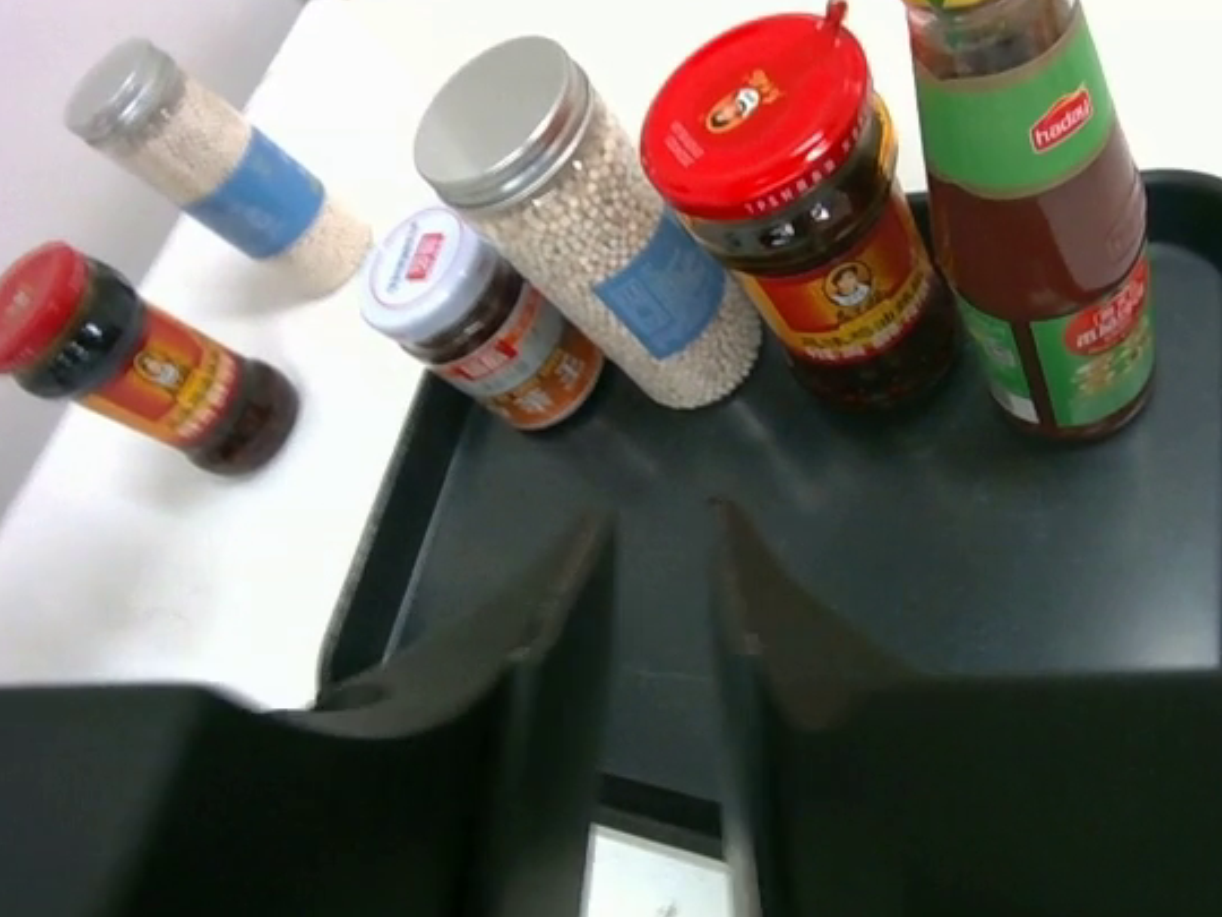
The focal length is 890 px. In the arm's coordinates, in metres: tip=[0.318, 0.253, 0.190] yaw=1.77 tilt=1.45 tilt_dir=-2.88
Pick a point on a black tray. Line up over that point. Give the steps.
Black tray: pixel (985, 549)
Spot straight below the gripper: (917, 728)
Gap right in the image ~ 0.031 m
Gap up in the image ~ 0.053 m
Image right, in the arm's axes = (cos(yaw), sin(yaw)) = (cos(1.77), sin(1.77)) = (-0.198, 0.980)
Image up, in the arm's axes = (-sin(yaw), cos(yaw)) = (-0.980, -0.198)
Move = gap right * image right + gap up * image up = 0.031 * (-0.198, 0.980) + 0.053 * (-0.980, -0.198) = (-0.058, 0.020) m
New position = tip + move = (0.318, 0.253) + (-0.058, 0.020) = (0.260, 0.273) m
Length of the move = sqrt((-0.058)**2 + 0.020**2) = 0.061 m
Lined up to begin with (within 0.02 m)? 0.061 >= 0.02, so no
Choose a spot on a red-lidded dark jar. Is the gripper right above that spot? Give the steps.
Red-lidded dark jar: pixel (64, 327)
Spot straight below the gripper: (917, 728)
Gap right in the image ~ -0.314 m
Gap up in the image ~ 0.174 m
Image right, in the arm's axes = (cos(yaw), sin(yaw)) = (cos(1.77), sin(1.77)) = (-0.198, 0.980)
Image up, in the arm's axes = (-sin(yaw), cos(yaw)) = (-0.980, -0.198)
Move = gap right * image right + gap up * image up = -0.314 * (-0.198, 0.980) + 0.174 * (-0.980, -0.198) = (-0.108, -0.342) m
New position = tip + move = (0.318, 0.253) + (-0.108, -0.342) = (0.210, -0.089) m
Length of the move = sqrt((-0.108)**2 + (-0.342)**2) = 0.359 m
Lined up (within 0.02 m)? 0.359 >= 0.02, so no
